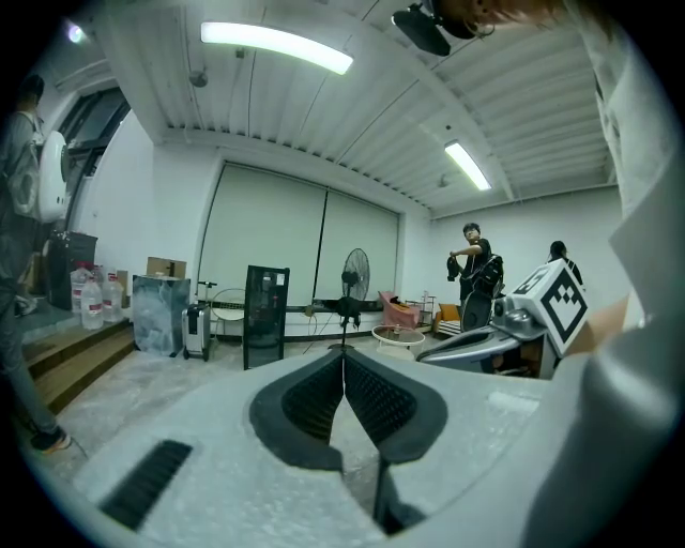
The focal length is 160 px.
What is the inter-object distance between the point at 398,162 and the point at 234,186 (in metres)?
2.665

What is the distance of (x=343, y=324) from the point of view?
2.603 m

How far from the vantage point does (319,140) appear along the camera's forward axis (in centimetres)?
204.5

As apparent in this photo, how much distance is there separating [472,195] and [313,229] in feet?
11.037

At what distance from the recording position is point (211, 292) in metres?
1.954

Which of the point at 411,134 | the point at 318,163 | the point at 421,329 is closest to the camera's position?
the point at 411,134

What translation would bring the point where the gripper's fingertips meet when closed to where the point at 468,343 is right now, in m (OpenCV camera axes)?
(0.147, 0.038, 0.049)

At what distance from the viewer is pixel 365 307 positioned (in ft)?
10.408

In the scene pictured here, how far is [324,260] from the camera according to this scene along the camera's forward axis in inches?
109.93

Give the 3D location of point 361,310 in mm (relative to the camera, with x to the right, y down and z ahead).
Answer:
(373, 832, 3120)

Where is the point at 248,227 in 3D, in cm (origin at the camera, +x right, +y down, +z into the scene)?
(-142.4, -63.5, 221.8)

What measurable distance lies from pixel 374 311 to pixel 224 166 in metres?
3.809

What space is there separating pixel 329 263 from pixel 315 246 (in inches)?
15.24

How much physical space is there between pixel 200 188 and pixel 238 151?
811 millimetres

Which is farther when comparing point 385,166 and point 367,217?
point 367,217

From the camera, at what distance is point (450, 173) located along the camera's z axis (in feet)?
7.453

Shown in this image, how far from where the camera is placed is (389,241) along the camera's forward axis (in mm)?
3472

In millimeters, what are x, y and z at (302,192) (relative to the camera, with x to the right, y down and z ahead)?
(-694, -1337, 2602)

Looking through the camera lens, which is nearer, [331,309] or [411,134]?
[411,134]

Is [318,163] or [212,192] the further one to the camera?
[318,163]

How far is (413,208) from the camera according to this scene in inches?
139.08

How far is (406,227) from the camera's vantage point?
134.68 inches

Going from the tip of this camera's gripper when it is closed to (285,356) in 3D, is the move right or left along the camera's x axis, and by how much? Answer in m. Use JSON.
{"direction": "left", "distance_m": 0.714}

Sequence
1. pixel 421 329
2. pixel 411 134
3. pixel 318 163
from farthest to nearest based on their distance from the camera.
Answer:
pixel 421 329, pixel 318 163, pixel 411 134

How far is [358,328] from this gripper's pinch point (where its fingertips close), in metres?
2.849

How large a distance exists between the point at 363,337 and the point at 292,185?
9.722ft

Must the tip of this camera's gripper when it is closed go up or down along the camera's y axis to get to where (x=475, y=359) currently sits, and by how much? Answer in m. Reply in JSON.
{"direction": "down", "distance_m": 0.030}
